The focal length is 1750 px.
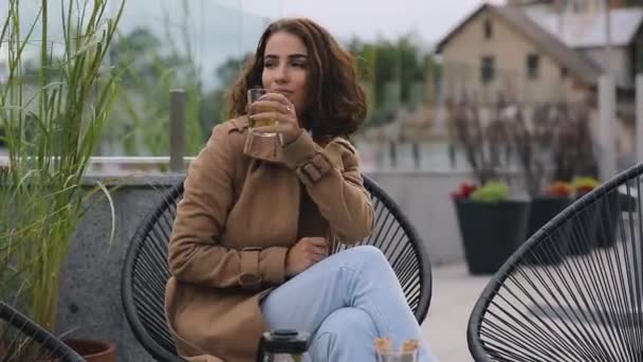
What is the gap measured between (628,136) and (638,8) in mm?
10778

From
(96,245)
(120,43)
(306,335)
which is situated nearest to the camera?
(306,335)

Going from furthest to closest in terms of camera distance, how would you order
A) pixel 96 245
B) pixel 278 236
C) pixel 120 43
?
pixel 120 43 > pixel 96 245 > pixel 278 236

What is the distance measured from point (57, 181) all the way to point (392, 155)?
474 inches

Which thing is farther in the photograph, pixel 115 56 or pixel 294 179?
pixel 115 56

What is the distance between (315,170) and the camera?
3514 millimetres

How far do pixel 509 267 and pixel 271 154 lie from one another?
71 cm

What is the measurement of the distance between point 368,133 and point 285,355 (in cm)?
1323

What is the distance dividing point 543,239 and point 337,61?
62 cm

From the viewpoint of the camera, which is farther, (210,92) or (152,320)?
(210,92)

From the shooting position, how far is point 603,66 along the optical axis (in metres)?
63.8

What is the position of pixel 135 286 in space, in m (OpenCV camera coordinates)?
(-0.43, 0.24, 4.07)

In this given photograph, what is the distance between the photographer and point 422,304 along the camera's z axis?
3.91 metres

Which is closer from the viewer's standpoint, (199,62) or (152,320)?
(152,320)

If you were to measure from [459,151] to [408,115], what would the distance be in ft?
1.94

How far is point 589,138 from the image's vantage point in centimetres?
1831

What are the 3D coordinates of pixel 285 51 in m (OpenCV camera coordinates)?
(-0.08, -0.28, 3.77)

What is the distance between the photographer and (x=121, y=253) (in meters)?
4.80

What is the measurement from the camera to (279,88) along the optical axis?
375 centimetres

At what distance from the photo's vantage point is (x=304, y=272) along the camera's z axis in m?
3.46

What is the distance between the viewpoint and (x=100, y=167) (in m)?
6.06

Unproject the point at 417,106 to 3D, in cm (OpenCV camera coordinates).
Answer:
(92, -72, 1677)

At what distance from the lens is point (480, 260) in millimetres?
11901
